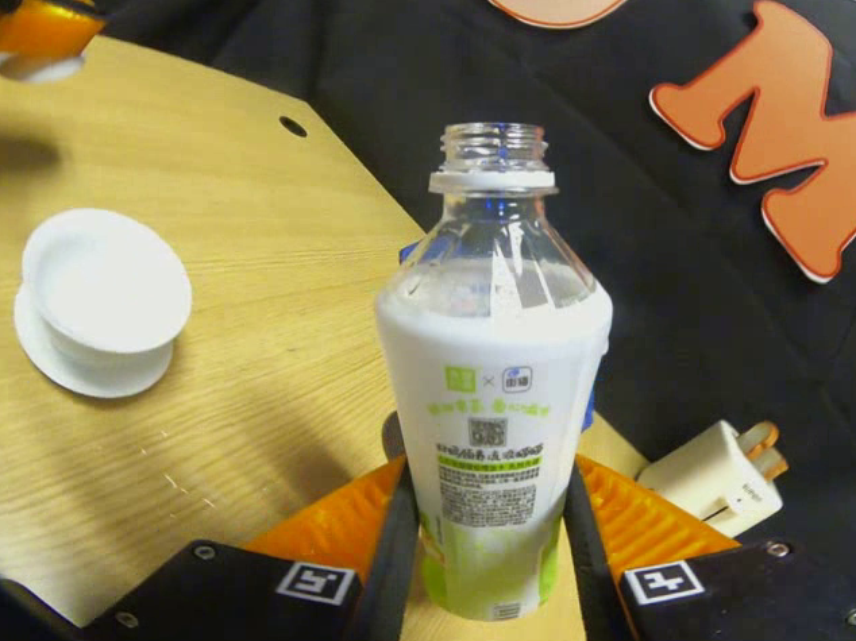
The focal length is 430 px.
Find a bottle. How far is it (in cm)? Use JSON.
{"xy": [492, 304], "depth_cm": 8.4}
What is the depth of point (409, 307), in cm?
8.7
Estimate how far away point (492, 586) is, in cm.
10.8
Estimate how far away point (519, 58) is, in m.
0.506
